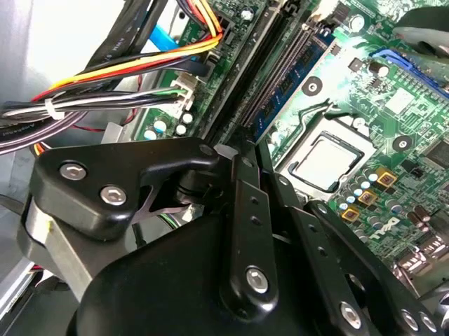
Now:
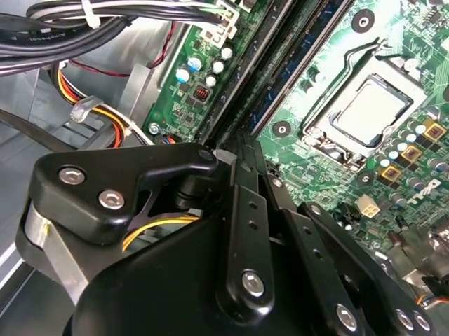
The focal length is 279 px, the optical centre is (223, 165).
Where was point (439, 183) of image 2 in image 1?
[398, 220]
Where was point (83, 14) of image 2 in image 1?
[47, 113]
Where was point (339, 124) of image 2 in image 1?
[298, 173]
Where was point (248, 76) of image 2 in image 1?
[210, 135]
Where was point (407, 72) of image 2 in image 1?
[356, 129]
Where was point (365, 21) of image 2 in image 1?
[314, 86]
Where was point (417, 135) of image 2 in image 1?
[371, 182]
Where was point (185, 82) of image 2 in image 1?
[154, 139]
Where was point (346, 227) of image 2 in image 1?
hidden
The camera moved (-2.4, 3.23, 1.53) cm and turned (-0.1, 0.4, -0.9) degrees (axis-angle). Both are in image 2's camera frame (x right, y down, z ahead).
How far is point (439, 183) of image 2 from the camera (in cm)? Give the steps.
Match in image 1: (398, 220)
Lens distortion: small
Corrected for the turn = (398, 220) rotated by (0.1, -0.4, 0.9) degrees = (394, 222)
Disparity in x = 394 - 439 = -45 px
Pixels from centre = 394 - 223 = 171 px
Depth = (focal length * move right - pixels from centre * move ahead) / disparity = (279 * (-2.4) - 171 * 1.53) / (-45) = (-669.6 - 261.63) / (-45) = -931.23 / (-45) = 20.7 cm
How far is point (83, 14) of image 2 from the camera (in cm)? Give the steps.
Match in image 1: (47, 113)
Lens distortion: small
Corrected for the turn = (47, 113) rotated by (0.1, -0.4, 0.9) degrees = (45, 109)
Disparity in y = 109 - 14 = 95 px
Pixels from centre = 109 - 165 = -56 px
Depth = (focal length * move down - pixels from centre * move ahead) / disparity = (279 * 3.23 - (-56) * 1.53) / 95 = (901.17 - (-85.68)) / 95 = 986.85 / 95 = 10.4 cm
